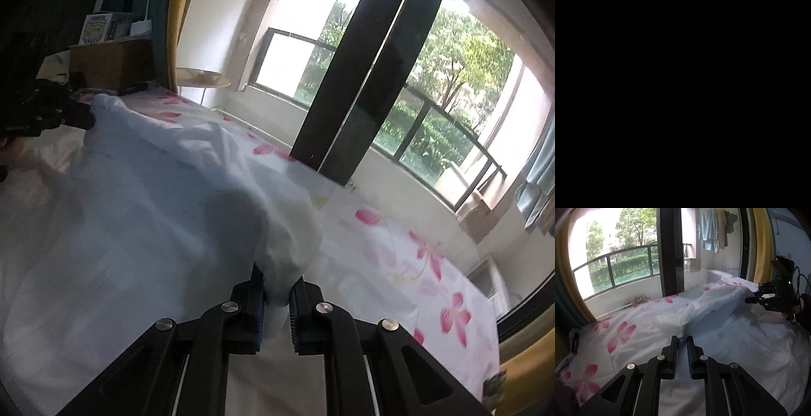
**Question:** Say the depth of the bed at pixel (619, 333). Answer in mm.
**Answer:** 222

**Question:** Compute the norm of the vector from the point at (677, 371) to the bed at pixel (619, 333). Answer in mm.
**Answer:** 183

**Question:** How far from the point at (700, 384) is the point at (624, 350) in mm?
**Answer:** 168

**Question:** From where the camera stands, is the point at (631, 297) or the point at (728, 330) closer?
**Answer:** point at (728, 330)

**Question:** Work out whether the point at (677, 371) or the point at (700, 384) is the more distant one.
**Answer:** point at (677, 371)

